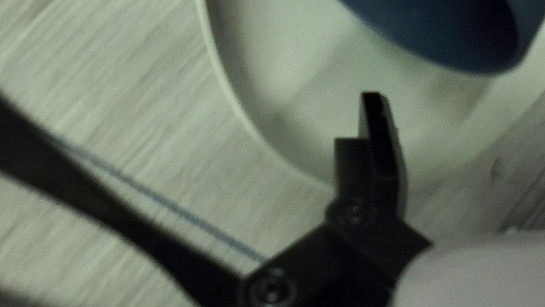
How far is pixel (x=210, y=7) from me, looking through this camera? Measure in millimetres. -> 169 mm
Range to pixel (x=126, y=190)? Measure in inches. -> 8.1 in
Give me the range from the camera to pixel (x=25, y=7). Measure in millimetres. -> 158 mm
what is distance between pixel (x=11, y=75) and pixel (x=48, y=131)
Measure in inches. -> 0.9 in
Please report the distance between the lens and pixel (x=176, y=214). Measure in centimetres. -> 22.3 cm
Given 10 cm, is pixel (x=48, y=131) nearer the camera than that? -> no
